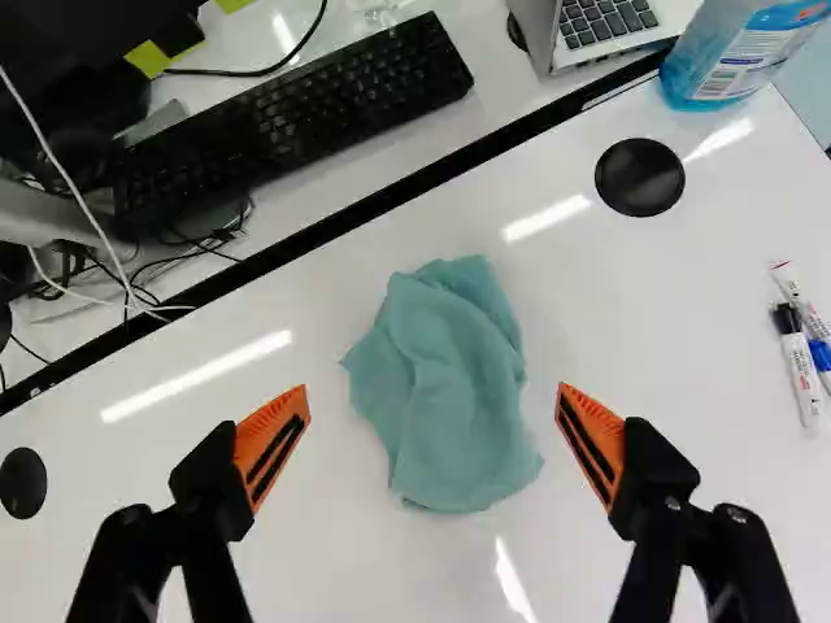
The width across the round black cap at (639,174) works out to 9.0 centimetres.
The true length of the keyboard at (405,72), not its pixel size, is 43.6 centimetres.
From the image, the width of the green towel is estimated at 17.0 centimetres.
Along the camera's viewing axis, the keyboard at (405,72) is 35.2 centimetres out.
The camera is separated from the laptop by 34.0 centimetres.
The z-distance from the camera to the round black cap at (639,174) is 32.8 centimetres.
